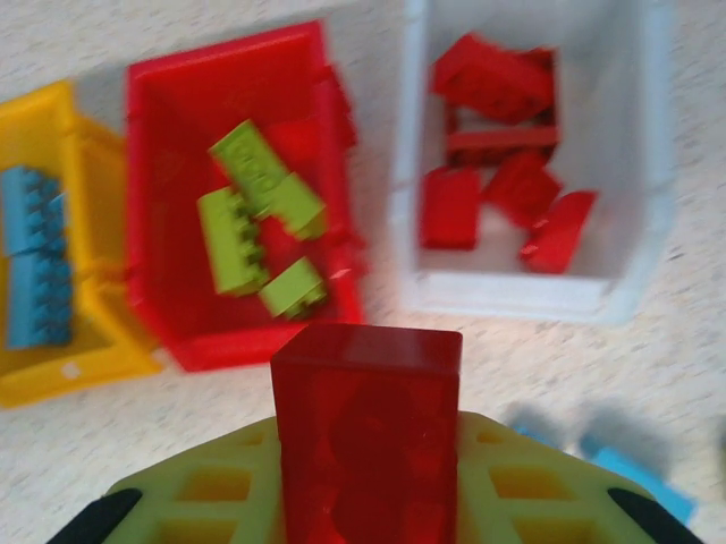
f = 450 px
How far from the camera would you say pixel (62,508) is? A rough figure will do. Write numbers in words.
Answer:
thirty centimetres
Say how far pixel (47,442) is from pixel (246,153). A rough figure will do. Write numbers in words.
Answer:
twenty-five centimetres
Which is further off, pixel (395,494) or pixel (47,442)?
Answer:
pixel (47,442)
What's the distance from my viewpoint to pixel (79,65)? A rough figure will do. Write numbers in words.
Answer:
thirty-six centimetres
